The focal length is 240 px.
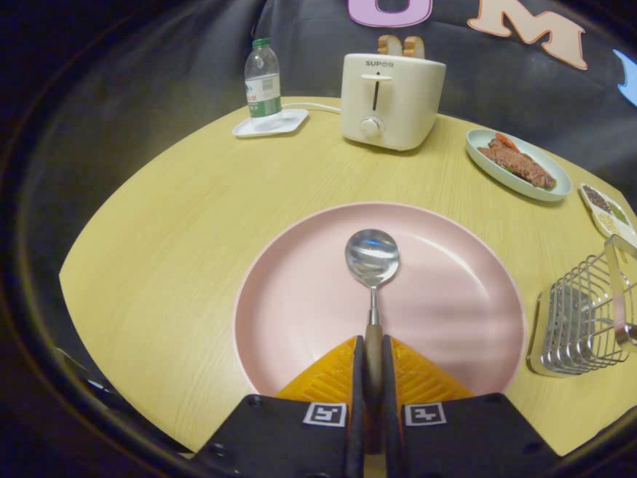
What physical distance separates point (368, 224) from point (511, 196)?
0.718 ft

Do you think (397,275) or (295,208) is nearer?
(397,275)

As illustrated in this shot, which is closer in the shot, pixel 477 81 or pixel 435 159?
pixel 435 159

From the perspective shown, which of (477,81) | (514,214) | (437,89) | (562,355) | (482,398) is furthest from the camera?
(477,81)

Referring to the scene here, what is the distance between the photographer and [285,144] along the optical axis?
1.236 feet

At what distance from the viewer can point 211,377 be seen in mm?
154

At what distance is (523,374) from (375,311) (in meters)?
0.15

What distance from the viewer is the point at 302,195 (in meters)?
0.28

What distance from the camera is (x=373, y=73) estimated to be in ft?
0.76

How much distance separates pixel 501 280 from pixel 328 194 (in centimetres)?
20.7

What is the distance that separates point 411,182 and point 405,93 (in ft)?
0.46

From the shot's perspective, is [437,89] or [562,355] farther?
[437,89]

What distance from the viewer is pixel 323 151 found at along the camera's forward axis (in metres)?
0.34

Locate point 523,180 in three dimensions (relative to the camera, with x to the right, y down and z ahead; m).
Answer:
(0.269, -0.098, 0.225)

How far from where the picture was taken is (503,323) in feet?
0.42

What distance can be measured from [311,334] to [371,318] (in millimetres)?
48

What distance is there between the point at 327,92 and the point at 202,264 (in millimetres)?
674

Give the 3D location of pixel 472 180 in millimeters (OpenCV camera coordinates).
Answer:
(205, -97, 269)

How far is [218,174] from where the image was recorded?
34.3cm

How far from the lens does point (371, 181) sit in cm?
28.2

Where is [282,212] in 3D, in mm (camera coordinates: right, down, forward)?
(-41, -34, 263)

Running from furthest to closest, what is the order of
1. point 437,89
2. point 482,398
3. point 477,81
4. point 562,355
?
point 477,81
point 437,89
point 562,355
point 482,398

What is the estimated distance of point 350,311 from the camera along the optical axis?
0.17 meters
